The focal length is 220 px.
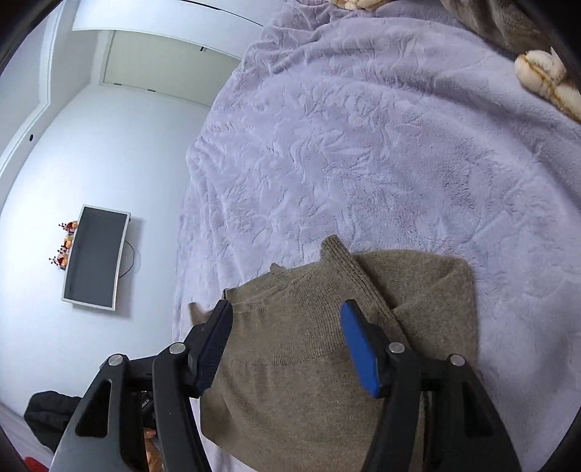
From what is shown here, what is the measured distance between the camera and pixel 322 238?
226 millimetres

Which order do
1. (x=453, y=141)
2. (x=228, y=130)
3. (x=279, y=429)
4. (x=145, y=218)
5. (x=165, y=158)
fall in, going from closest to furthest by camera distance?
(x=453, y=141) → (x=279, y=429) → (x=228, y=130) → (x=145, y=218) → (x=165, y=158)

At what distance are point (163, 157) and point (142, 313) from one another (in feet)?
4.686

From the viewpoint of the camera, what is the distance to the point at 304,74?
30.5 cm

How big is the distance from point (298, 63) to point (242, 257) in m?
0.388

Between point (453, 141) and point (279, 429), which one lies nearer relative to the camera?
point (453, 141)

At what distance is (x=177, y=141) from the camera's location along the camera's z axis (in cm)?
195.9

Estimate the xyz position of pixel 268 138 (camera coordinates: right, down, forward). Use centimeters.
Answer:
(-3.0, -19.2, 36.4)

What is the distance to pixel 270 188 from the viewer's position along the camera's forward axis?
1.092ft

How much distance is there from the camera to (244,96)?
1.580 feet

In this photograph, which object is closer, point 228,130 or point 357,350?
point 357,350

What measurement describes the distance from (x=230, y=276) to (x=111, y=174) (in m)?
1.825

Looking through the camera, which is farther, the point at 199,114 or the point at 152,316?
the point at 199,114

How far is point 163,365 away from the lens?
65 mm

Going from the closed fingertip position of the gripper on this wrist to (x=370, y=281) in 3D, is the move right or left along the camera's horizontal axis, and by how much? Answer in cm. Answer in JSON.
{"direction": "right", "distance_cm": 6.1}

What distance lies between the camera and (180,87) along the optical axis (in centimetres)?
199.1

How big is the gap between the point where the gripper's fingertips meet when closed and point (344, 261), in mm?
72

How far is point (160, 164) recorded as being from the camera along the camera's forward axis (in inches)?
68.59

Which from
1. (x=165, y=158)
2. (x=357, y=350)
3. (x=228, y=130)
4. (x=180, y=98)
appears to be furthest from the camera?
(x=180, y=98)

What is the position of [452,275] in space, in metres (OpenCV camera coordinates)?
(0.104, 0.018, 0.111)

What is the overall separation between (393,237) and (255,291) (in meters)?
0.189

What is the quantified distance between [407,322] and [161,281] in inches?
63.46

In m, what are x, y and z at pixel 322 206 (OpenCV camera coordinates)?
(0.038, -0.042, 0.233)

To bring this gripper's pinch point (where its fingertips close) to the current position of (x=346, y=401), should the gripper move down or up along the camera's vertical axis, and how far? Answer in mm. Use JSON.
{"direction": "down", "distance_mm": 87}

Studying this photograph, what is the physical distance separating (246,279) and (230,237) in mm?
100

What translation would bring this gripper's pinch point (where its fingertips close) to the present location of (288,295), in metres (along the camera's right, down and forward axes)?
(0.002, 0.014, 0.103)

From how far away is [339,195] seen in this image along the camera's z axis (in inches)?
8.36
